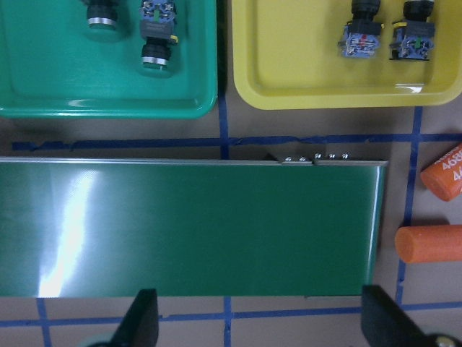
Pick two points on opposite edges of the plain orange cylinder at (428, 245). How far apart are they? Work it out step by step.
True size ~ 4.4 cm
Opposite edges: (428, 226), (429, 262)
Size in the image = sqrt((429 - 428)**2 + (262 - 226)**2) = 36 px
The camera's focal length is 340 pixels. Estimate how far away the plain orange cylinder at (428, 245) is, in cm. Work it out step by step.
Distance = focal length * true size / size in the image = 340 * 4.4 / 36 = 41.6 cm
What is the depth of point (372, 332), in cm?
13.4
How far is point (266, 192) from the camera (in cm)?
34.8
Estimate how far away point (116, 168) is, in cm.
33.5
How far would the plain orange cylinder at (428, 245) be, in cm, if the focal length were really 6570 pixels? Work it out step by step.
Distance = focal length * true size / size in the image = 6570 * 4.4 / 36 = 803.0 cm
